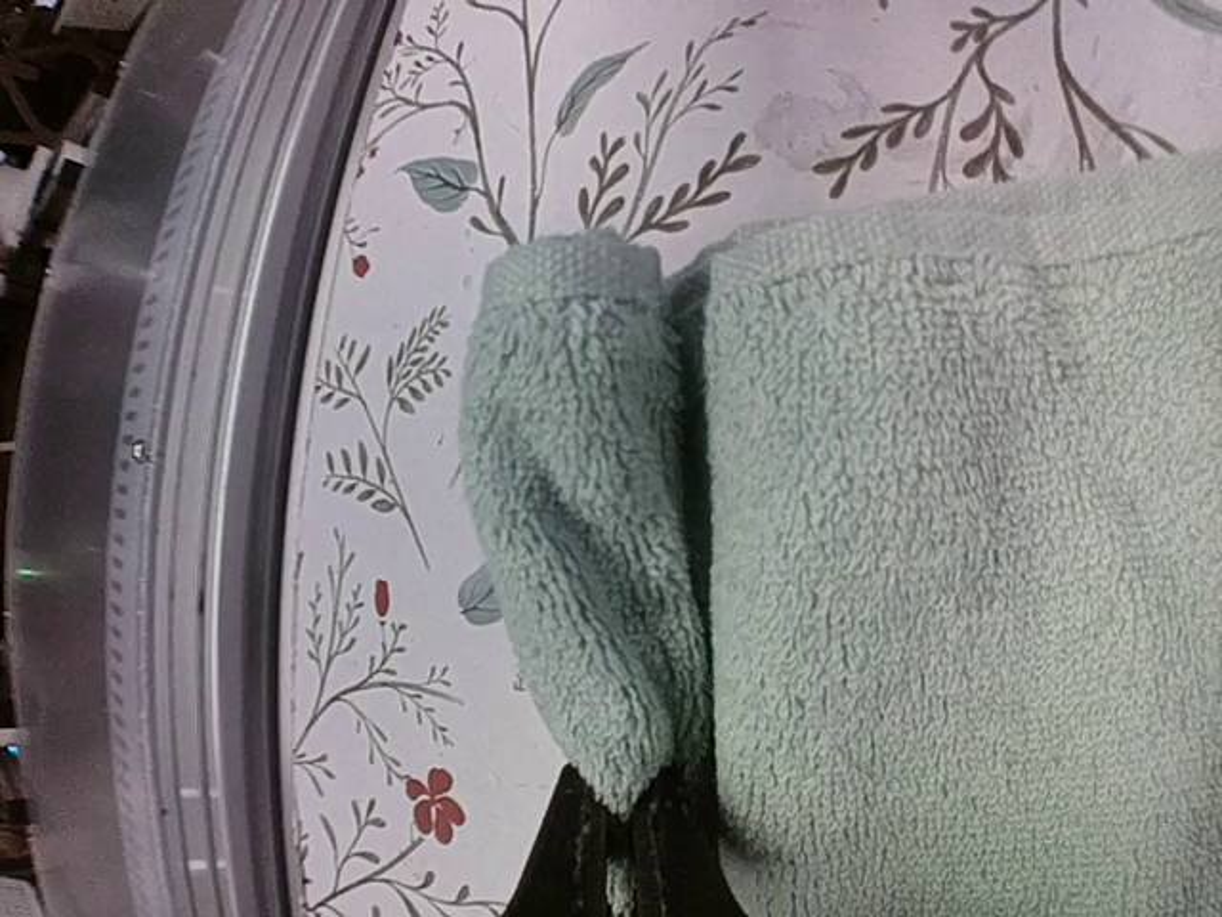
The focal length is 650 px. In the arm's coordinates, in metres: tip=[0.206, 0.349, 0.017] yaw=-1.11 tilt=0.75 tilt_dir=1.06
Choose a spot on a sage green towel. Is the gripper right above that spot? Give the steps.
Sage green towel: at (915, 440)
Where the gripper would land: (653, 766)
Gap right in the picture ≈ 0.045 m
Gap up in the picture ≈ 0.049 m
Picture right, in the arm's axes = (cos(yaw), sin(yaw)) = (cos(-1.11), sin(-1.11)) = (0.445, -0.896)
Picture up, in the arm's axes = (-sin(yaw), cos(yaw)) = (0.896, 0.445)
Move = gap right × picture right + gap up × picture up = 0.045 × (0.445, -0.896) + 0.049 × (0.896, 0.445) = (0.064, -0.019) m
Target = tip + move = (0.206, 0.349) + (0.064, -0.019) = (0.270, 0.330) m
Distance to move = √(0.064² + (-0.019)²) = 0.067 m
Lined up (within 0.02 m)? 0.067 ≥ 0.02, so no
